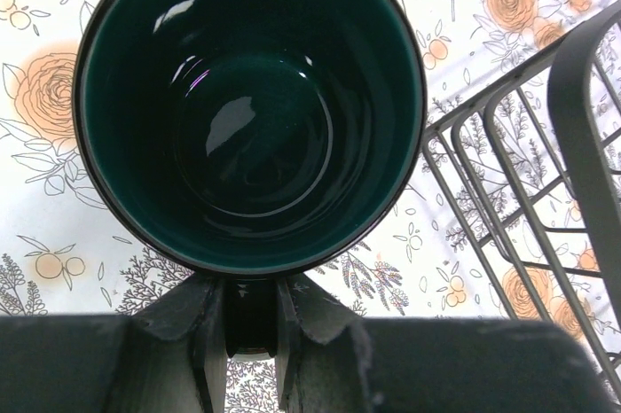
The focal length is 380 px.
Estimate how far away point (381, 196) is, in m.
0.109
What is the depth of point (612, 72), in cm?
25.5
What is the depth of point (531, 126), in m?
0.237
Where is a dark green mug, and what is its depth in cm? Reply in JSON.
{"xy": [248, 89], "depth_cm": 14.0}
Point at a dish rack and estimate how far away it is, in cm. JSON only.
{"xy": [569, 58], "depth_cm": 10.0}
